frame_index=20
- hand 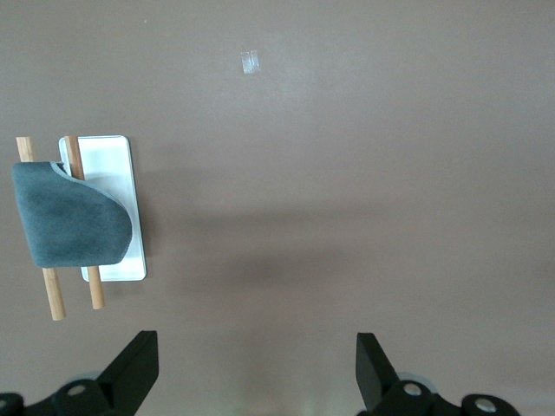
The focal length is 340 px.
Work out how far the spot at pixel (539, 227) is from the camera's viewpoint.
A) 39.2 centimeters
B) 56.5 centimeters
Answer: B
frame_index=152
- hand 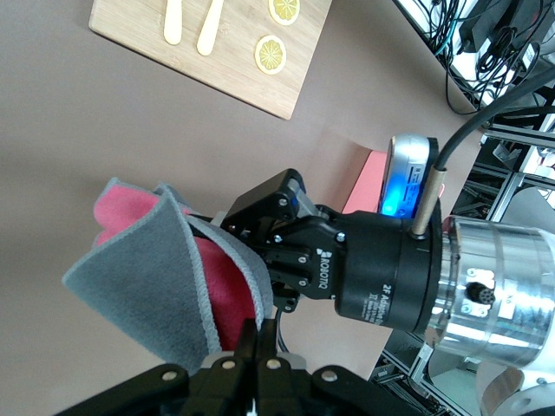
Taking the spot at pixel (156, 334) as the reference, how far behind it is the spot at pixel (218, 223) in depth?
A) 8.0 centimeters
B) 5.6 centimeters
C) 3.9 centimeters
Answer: A
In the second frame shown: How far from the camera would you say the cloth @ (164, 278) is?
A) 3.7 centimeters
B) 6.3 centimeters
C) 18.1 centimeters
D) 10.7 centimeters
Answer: C
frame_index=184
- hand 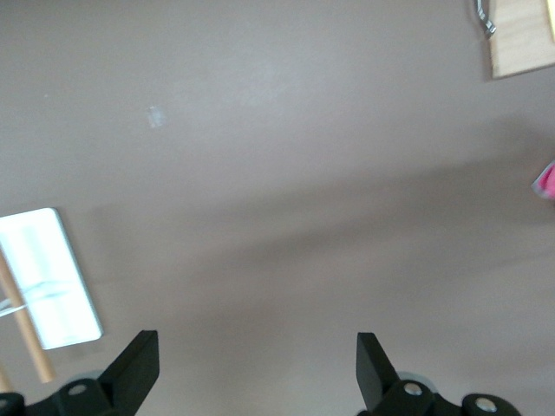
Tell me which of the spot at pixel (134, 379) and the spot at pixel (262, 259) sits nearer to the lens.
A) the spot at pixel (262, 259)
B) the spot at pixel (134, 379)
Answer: B
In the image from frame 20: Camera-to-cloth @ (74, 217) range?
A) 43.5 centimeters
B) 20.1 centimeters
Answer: A
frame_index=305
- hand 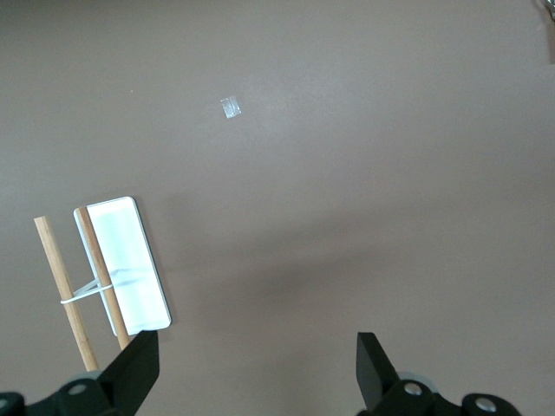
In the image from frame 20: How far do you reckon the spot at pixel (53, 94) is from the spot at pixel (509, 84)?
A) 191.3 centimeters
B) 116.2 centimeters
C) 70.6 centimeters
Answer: C
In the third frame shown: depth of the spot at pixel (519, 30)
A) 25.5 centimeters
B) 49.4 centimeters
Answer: B
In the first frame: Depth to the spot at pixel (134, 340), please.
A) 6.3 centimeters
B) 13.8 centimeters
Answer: B
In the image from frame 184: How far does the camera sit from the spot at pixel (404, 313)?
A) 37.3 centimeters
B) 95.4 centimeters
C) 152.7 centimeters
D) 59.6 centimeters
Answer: D
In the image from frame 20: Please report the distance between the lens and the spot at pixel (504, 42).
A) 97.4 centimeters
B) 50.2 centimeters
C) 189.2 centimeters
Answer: B
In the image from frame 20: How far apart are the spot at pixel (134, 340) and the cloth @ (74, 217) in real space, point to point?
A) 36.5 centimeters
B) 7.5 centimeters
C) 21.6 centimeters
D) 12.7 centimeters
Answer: A
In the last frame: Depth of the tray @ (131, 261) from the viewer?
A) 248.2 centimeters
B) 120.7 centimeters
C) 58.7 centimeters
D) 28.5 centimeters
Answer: C
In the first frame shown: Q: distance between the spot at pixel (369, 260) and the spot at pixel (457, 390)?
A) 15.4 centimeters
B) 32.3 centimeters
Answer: B
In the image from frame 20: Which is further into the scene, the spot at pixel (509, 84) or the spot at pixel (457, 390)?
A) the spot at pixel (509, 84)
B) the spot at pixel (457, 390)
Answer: B
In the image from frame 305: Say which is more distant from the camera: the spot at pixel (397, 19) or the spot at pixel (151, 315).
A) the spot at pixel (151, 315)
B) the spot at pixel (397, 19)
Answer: A
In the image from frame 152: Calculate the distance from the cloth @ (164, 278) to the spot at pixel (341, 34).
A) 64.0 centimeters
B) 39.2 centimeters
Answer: A
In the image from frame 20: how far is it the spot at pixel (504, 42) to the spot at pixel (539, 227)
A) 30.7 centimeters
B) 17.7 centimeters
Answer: A
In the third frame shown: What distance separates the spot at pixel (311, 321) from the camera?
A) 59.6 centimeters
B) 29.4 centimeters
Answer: A
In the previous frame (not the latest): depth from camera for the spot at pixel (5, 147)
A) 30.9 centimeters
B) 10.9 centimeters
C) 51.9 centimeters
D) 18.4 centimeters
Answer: C
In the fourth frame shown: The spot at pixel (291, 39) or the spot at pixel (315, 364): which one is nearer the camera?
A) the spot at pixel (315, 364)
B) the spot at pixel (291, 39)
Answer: B
